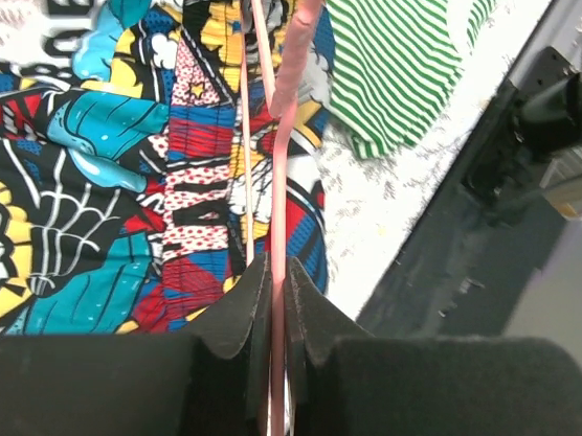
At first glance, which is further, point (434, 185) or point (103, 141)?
point (434, 185)

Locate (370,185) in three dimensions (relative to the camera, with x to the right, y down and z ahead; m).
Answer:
(0.066, -0.027, 0.348)

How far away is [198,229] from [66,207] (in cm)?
8.2

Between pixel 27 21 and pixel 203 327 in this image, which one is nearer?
pixel 203 327

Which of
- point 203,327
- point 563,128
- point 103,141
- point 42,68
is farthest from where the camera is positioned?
point 563,128

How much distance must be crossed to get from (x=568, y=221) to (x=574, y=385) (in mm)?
452

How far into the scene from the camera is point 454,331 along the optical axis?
13.68 inches

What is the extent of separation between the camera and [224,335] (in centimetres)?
7.7

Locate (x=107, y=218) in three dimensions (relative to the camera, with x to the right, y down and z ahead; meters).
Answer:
(-0.115, 0.000, 0.253)

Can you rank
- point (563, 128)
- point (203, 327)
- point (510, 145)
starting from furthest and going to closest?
point (510, 145), point (563, 128), point (203, 327)

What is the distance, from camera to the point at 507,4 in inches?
17.10

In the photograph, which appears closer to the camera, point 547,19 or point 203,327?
point 203,327

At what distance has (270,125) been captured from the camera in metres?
0.282

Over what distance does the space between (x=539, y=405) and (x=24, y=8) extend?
374 mm

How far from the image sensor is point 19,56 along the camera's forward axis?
0.929 feet

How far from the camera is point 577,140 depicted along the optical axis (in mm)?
348

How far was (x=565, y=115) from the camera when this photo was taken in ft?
1.121

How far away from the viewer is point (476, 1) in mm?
397

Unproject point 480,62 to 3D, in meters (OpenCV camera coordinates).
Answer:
(0.189, -0.156, 0.409)

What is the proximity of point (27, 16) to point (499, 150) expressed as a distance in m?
0.410

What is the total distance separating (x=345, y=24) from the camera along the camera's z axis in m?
0.354

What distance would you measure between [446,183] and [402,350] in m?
0.366

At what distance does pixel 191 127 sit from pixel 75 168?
7.6 cm
